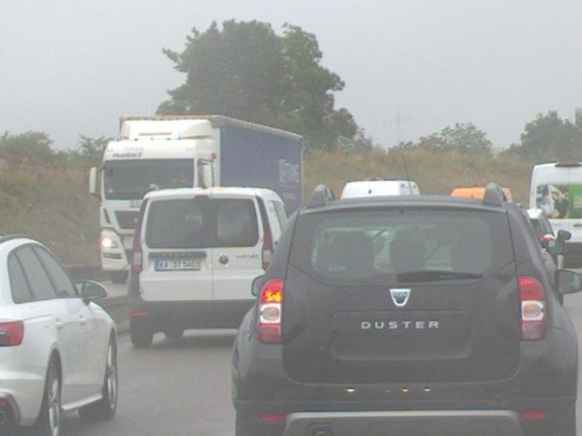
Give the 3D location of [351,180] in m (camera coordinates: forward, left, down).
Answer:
(15.45, -0.31, -0.19)

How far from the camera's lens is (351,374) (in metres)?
15.4

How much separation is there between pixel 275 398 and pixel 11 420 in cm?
387

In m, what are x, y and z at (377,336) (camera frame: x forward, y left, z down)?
(15.41, -0.43, 0.59)

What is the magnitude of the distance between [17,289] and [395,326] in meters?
4.52

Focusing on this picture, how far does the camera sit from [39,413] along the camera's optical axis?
19.1 meters

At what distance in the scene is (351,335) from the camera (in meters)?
15.4

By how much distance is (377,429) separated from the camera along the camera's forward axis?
1539 cm

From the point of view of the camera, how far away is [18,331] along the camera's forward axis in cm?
1914

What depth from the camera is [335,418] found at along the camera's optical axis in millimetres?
15457

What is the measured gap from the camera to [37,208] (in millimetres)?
19115

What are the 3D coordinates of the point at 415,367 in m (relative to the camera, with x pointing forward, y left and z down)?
(15.36, -0.62, 0.75)

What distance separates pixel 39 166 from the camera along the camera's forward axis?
19.1 metres

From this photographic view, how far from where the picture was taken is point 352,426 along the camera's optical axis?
1538cm

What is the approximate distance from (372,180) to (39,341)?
4.24 m
